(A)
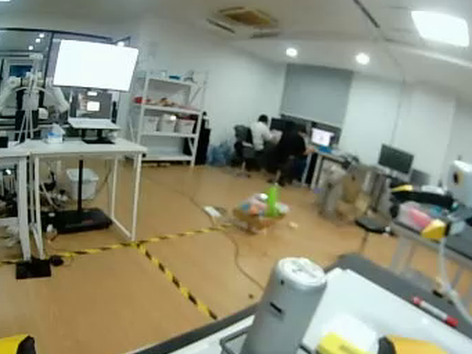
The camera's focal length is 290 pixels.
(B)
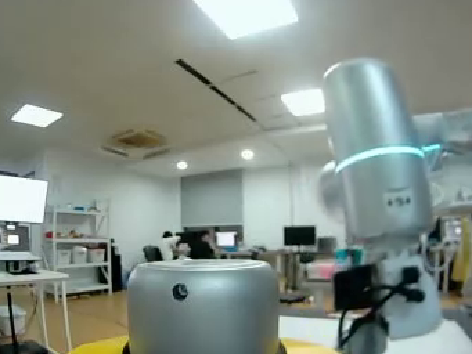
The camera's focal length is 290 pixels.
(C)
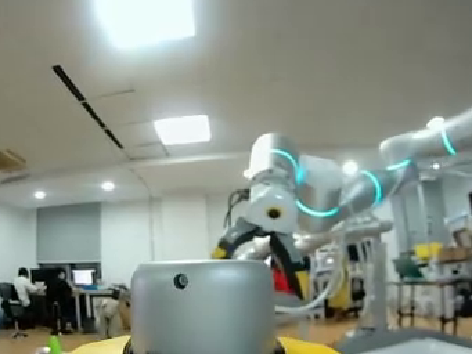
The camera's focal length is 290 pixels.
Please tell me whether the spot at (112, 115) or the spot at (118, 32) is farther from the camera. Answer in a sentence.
That's the spot at (112, 115).
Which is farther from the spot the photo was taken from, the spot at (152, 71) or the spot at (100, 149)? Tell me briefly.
Probably the spot at (100, 149).
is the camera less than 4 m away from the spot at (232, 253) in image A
Yes
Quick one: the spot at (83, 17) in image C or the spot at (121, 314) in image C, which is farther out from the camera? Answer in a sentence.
I'd go with the spot at (121, 314) in image C.
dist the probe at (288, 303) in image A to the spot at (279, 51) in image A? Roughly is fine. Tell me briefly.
5.7 m or so.
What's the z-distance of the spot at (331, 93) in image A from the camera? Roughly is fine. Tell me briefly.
Estimated at 5.3 m.
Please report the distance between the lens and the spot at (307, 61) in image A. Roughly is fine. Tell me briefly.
Approximately 5.4 m.
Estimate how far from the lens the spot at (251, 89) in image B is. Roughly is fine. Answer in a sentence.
The depth is 3.3 m.
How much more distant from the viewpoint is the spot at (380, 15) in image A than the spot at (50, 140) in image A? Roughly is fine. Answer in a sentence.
The spot at (380, 15) in image A is farther by 1.1 m.
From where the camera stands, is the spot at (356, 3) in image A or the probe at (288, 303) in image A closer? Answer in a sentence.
The closer one is the probe at (288, 303) in image A.
